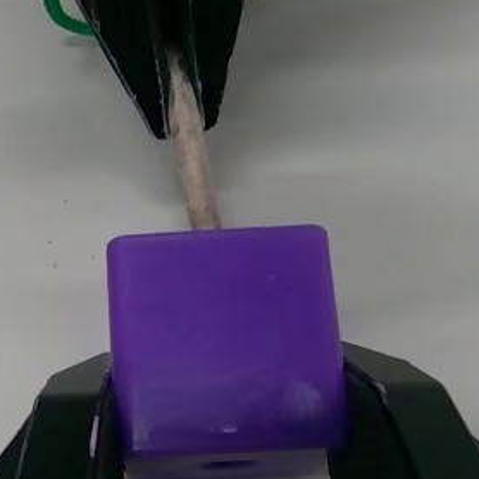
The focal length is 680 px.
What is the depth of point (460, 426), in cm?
6.9
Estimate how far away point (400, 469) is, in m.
0.066
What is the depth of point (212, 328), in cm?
8.3
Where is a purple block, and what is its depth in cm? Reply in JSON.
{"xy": [226, 348], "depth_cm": 8.2}
